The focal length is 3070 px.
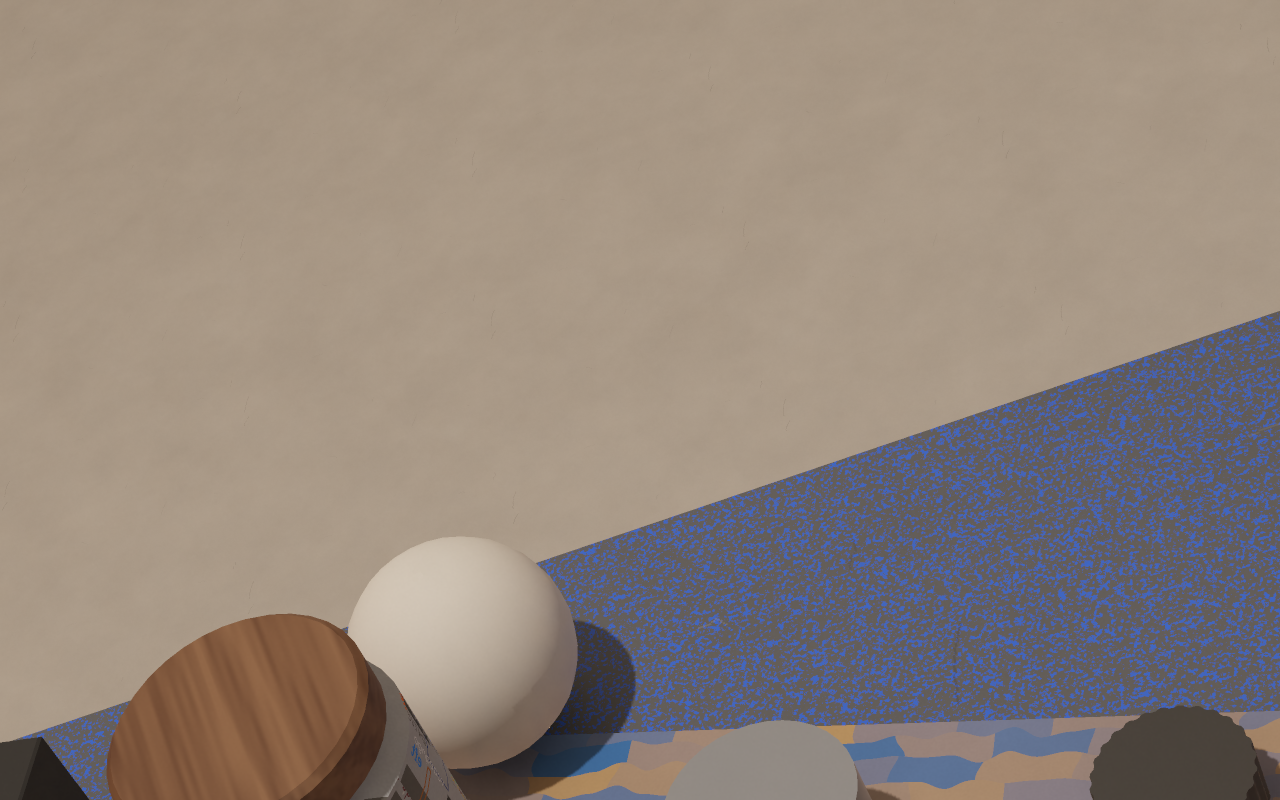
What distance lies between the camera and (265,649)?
747 millimetres

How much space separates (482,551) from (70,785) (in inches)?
5.77

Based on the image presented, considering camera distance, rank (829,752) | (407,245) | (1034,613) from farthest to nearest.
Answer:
(407,245) > (1034,613) > (829,752)

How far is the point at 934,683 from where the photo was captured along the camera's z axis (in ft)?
2.830

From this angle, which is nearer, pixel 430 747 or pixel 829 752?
pixel 430 747

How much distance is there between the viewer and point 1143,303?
196.2 centimetres

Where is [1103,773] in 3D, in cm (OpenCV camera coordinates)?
(12.0, 9.7, 79.5)

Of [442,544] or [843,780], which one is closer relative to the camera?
[843,780]

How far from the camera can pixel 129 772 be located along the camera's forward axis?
73.3 cm

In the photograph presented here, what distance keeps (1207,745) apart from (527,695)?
191mm

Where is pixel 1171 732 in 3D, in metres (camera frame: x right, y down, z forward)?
(0.138, 0.086, 0.797)

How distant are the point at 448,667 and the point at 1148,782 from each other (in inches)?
7.71

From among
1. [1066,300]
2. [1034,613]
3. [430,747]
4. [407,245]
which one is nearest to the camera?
[430,747]

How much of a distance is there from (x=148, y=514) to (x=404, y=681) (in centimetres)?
133.1

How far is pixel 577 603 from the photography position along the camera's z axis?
934 millimetres

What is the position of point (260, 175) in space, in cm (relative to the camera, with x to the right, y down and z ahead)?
(-29.7, -17.6, 240.1)

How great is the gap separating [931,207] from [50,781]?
1281 millimetres

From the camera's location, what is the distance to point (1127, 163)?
2.061 metres

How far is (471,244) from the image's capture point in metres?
2.246

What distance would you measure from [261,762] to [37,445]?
5.176ft

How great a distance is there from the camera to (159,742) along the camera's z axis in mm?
736

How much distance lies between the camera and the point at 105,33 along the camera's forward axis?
2.630 metres

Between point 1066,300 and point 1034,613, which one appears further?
point 1066,300
